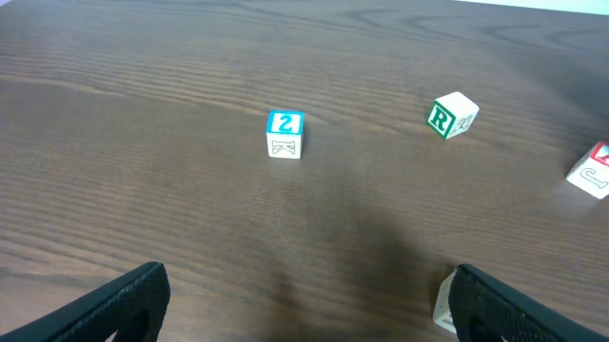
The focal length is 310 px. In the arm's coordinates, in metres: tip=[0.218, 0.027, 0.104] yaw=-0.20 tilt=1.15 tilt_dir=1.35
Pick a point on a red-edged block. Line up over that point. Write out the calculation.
Red-edged block: pixel (592, 171)
Going straight down, the gripper lands: below the image
Gap right in the image ≈ 0.248 m
Gap up in the image ≈ 0.133 m
Image right, in the arm's axes = (cos(yaw), sin(yaw)) = (cos(-0.20), sin(-0.20)) = (0.980, -0.199)
Image up, in the arm's axes = (-sin(yaw), cos(yaw)) = (0.199, 0.980)
Move = gap right * image right + gap up * image up = 0.248 * (0.980, -0.199) + 0.133 * (0.199, 0.980) = (0.270, 0.081) m
Goal = tip + move = (0.218, 0.027) + (0.270, 0.081) = (0.488, 0.108) m
Distance to move = sqrt(0.270^2 + 0.081^2) = 0.282 m
Lined up before moving (within 0.02 m)? 0.282 >= 0.02, so no
